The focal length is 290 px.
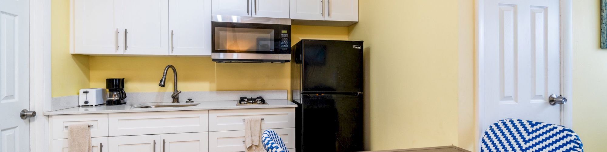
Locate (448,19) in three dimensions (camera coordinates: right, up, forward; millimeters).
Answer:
(790, 308, 1601)

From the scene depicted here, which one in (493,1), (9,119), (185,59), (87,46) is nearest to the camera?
(493,1)

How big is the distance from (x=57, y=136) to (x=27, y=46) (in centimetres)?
68

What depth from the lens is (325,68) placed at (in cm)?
250

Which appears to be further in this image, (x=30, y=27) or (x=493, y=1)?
(x=30, y=27)

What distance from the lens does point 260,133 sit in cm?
249

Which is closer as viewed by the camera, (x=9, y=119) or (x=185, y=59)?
(x=9, y=119)

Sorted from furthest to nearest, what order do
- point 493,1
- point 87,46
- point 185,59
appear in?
point 185,59 > point 87,46 > point 493,1

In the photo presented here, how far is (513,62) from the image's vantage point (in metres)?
1.57

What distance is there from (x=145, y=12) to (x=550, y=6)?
9.38ft

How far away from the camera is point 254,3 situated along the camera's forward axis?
2689 mm

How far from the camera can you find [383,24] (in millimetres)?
2379

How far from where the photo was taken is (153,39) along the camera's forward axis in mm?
2516

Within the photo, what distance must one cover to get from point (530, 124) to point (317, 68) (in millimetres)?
1520

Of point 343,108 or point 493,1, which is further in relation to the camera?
point 343,108

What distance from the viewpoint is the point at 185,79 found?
9.57 feet

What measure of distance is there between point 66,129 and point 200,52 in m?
1.14

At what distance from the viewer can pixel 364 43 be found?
2787 mm

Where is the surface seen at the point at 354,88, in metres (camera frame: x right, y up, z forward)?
(0.44, -0.10, 2.55)

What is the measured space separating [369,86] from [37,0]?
2.66 m

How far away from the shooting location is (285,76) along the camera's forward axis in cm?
313

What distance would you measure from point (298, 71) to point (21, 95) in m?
2.00

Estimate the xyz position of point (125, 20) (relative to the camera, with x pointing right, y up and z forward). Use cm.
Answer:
(-150, 47, 247)
